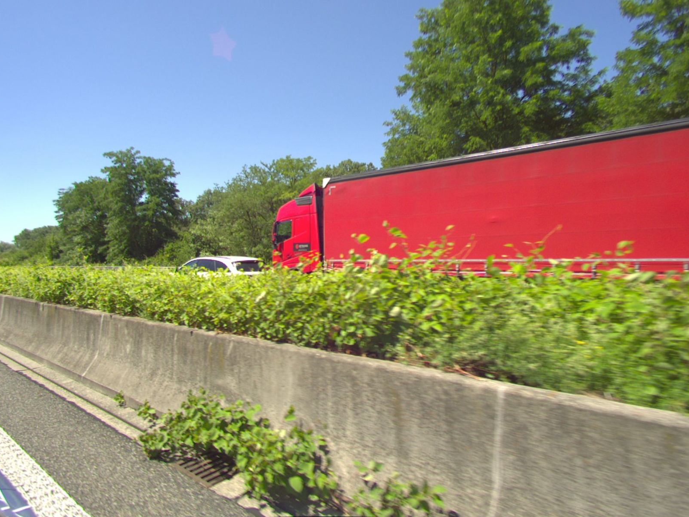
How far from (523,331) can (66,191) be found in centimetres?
8242

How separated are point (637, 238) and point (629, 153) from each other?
7.77m

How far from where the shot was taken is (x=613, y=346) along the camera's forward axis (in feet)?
7.21

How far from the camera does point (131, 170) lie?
56.1 meters

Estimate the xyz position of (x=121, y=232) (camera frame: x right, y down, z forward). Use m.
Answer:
(-28.22, -3.25, 53.29)

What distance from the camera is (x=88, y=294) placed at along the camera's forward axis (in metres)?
5.97

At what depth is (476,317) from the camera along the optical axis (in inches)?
104

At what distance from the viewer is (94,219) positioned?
6270 cm

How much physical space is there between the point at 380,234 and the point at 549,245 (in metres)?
11.3

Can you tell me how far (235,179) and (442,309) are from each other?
153 ft

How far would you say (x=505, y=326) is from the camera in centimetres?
249

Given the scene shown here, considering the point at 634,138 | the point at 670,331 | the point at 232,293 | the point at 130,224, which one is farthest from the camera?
the point at 130,224

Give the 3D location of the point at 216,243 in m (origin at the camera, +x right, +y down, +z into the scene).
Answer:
(-13.90, -1.61, 46.24)

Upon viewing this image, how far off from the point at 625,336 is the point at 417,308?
113 cm

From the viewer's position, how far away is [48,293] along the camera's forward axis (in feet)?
23.0

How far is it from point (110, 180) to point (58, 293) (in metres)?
55.5

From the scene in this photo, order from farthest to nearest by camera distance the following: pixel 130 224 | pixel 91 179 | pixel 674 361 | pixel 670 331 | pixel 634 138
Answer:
1. pixel 91 179
2. pixel 130 224
3. pixel 634 138
4. pixel 670 331
5. pixel 674 361

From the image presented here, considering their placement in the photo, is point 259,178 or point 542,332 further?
point 259,178

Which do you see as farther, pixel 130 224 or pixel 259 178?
pixel 130 224

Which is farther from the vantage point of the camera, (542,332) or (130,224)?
(130,224)

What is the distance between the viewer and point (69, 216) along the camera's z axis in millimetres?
68797

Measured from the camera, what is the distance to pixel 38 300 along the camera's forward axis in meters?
7.52

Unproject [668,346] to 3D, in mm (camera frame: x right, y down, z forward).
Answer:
(1592, 421, 2179)
